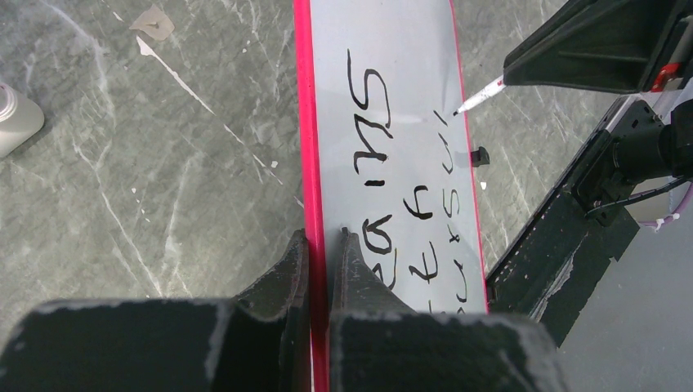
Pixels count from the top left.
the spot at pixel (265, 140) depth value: 35.0 cm.
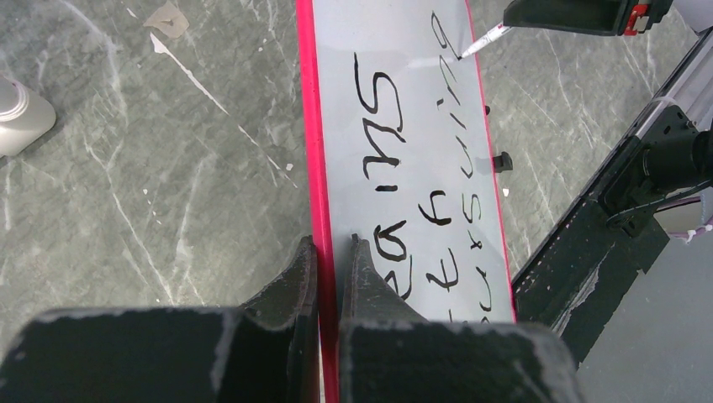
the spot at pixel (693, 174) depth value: 40.9 cm.
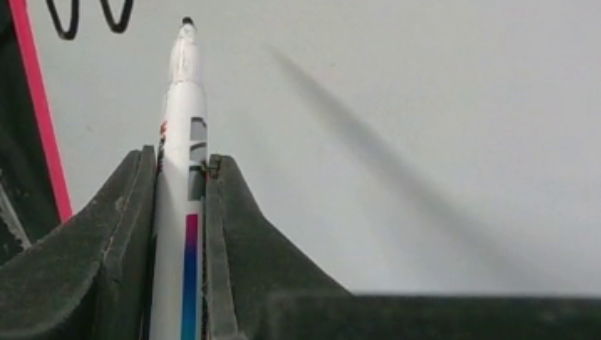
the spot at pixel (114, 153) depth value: 25.3 cm.
